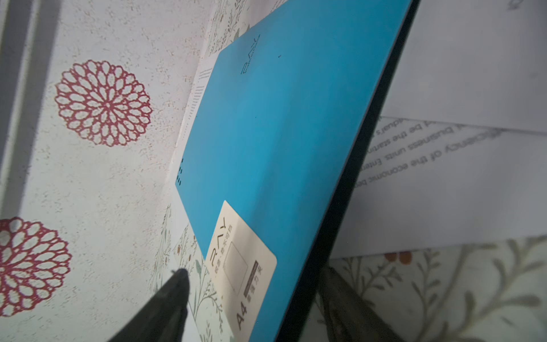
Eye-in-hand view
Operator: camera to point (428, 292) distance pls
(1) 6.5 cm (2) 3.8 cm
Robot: (1)
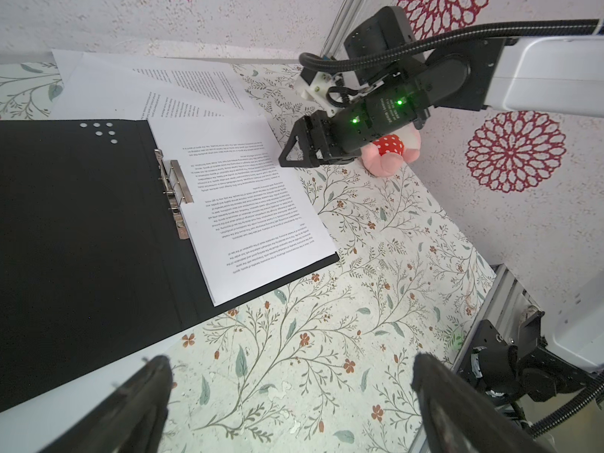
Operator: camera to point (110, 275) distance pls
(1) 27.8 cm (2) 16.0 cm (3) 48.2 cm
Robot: (1)
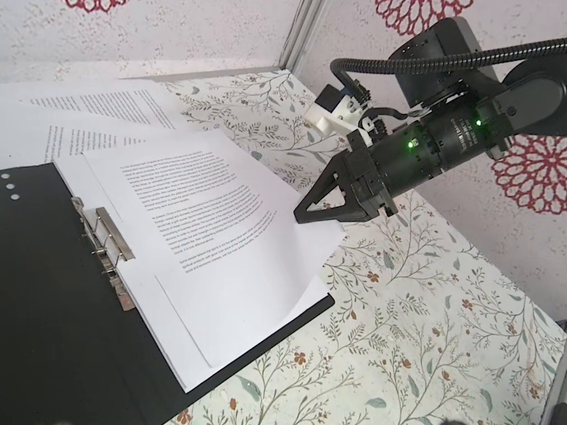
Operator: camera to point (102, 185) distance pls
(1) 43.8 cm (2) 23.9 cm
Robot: (1)
